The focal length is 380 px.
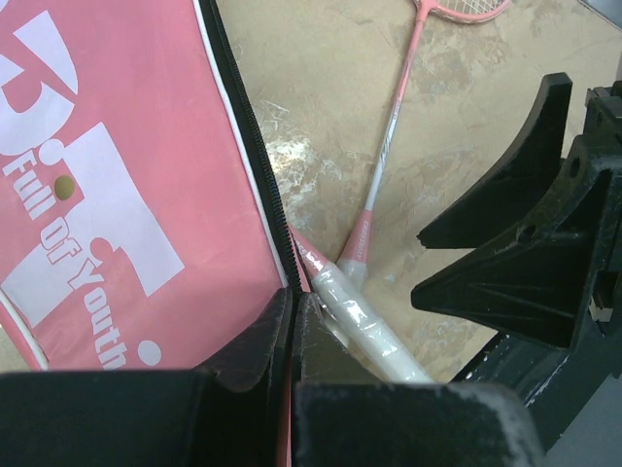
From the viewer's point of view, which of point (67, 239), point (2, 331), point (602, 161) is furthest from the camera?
point (2, 331)

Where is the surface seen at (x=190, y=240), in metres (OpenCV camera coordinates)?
(-0.055, 0.002, 0.166)

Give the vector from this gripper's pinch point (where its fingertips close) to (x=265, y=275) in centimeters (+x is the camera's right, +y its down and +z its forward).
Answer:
(-1.2, -0.9, 0.3)

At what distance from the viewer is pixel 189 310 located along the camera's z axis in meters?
0.164

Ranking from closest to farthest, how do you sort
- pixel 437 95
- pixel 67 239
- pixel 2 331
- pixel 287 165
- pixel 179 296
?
pixel 179 296, pixel 67 239, pixel 2 331, pixel 287 165, pixel 437 95

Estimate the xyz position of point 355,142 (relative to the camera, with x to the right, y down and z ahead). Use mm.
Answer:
(32, -80, 324)

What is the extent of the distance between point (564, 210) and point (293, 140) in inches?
8.21

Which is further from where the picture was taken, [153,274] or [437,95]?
[437,95]

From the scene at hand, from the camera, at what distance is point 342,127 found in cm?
32.1

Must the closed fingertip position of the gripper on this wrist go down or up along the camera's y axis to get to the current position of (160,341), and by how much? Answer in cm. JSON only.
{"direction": "down", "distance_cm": 2.2}

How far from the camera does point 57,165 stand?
19.7cm

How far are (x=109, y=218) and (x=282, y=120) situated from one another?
167mm

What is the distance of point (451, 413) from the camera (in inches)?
1.25

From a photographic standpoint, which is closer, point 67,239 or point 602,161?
point 602,161

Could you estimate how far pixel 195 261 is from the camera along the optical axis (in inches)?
6.47

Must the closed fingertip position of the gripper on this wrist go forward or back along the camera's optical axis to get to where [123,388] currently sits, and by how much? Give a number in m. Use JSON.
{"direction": "back", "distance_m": 0.115}

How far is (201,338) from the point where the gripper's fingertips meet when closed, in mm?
46

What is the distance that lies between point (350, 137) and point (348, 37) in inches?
3.66

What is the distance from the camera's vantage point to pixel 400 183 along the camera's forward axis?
33.6 cm

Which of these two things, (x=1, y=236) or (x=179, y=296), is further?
(x=1, y=236)

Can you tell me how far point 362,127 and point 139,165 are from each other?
203mm

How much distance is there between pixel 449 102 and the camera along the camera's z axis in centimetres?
36.6

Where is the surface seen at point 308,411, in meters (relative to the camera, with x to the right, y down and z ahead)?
(-0.001, 0.015, 0.032)

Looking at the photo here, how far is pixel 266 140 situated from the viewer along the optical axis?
29.6 cm

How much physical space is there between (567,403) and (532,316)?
260 millimetres

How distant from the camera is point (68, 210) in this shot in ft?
0.617

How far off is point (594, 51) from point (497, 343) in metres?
0.382
